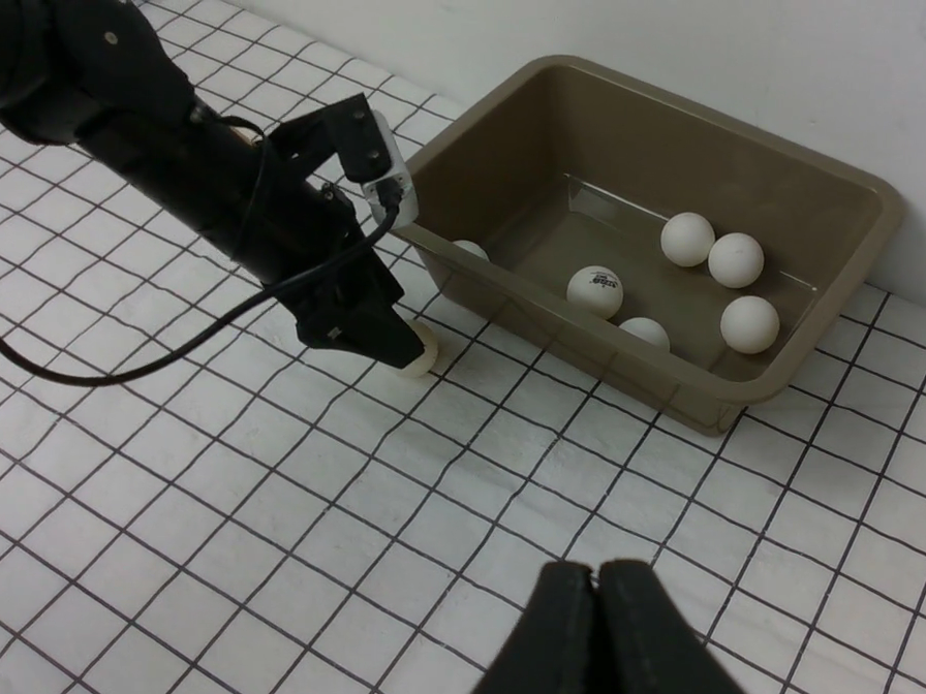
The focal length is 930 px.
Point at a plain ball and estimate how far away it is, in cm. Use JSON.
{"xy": [748, 323], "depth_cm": 64.2}
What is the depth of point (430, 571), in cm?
56.4
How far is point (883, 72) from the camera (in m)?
0.599
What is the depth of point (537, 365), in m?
0.668
